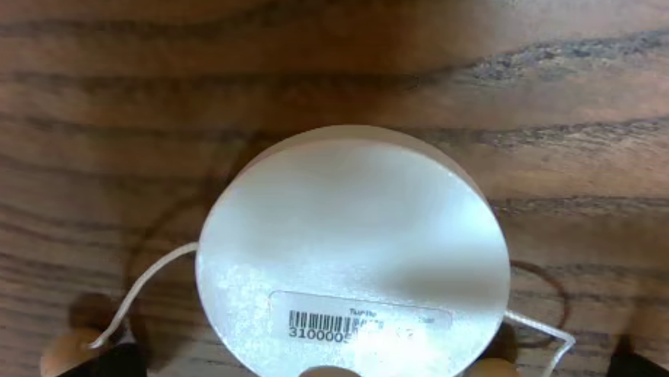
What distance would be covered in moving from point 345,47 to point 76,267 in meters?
0.069

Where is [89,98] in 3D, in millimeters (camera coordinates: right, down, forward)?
(-39, -14, 80)

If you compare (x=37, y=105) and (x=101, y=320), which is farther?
(x=101, y=320)

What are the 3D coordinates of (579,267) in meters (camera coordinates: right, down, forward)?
(0.045, 0.014, 0.081)

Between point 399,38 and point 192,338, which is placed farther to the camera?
point 192,338

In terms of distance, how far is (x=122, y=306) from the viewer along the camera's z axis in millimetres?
97

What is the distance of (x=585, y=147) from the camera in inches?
2.82

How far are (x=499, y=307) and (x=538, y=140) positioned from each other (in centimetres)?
2.8

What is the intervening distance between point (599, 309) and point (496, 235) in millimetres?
33

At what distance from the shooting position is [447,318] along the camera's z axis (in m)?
0.078

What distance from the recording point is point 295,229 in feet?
0.246

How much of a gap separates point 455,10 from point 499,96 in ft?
0.047

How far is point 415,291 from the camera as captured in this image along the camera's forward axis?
77mm

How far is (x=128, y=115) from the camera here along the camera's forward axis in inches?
3.17

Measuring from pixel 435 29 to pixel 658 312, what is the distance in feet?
0.223

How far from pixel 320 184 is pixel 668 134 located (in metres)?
0.055

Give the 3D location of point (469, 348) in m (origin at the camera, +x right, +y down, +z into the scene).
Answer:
(0.023, 0.028, 0.079)

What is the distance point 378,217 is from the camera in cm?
7.3

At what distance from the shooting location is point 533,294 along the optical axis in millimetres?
85

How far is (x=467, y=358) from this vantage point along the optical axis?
8.0 centimetres
